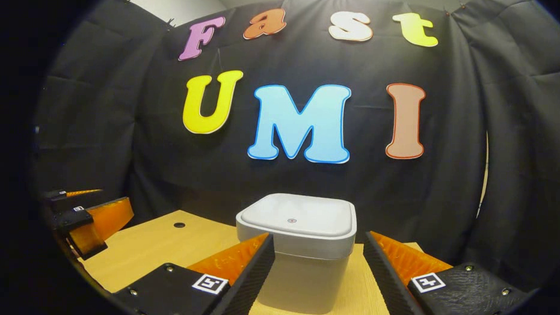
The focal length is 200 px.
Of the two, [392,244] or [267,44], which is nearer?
[392,244]

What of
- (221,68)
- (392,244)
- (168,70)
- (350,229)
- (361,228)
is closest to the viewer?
(392,244)

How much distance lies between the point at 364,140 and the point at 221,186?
0.585m

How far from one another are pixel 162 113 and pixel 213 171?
0.456m

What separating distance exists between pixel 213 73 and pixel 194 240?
778mm

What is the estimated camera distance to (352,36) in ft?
1.886

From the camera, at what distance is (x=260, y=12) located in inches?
27.66

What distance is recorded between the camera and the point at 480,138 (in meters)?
0.396

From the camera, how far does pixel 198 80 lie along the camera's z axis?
2.500 ft

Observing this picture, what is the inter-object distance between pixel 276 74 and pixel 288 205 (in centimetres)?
53.8

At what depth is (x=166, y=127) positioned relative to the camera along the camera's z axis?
815mm

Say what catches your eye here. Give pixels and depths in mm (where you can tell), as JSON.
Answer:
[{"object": "wooden table", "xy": [160, 244]}, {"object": "white desktop bin", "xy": [299, 253], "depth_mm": 252}]

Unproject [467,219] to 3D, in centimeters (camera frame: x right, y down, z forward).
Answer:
(69.0, 28.9, 42.7)

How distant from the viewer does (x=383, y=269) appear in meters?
0.085

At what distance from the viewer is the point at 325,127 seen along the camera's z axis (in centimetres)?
59.2

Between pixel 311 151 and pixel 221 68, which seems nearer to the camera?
pixel 311 151

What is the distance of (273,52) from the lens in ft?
2.197

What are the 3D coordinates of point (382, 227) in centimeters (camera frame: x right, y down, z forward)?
(37.4, 31.1, 60.9)
